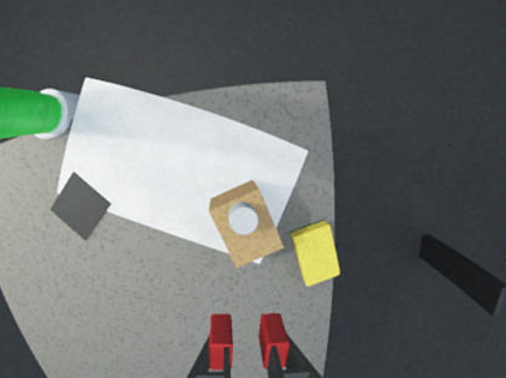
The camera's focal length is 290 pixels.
Compared with the jaws, the sponge located at (x=315, y=252) is off to the right.
Distance from the fingertips to the cylinder located at (x=243, y=217): 10.7 inches.
Before approaching point (x=260, y=108), the arm must first move 2.2 inches to the right and 4.0 inches up.
Aligning the claw with point (x=196, y=131) in the tool frame takes 1.8 inches to the left and 2.5 inches up.
Aligning the TCP with the box located at (x=249, y=243) requires a shift to the right.
Point (x=180, y=249) is positioned to the gripper's left.
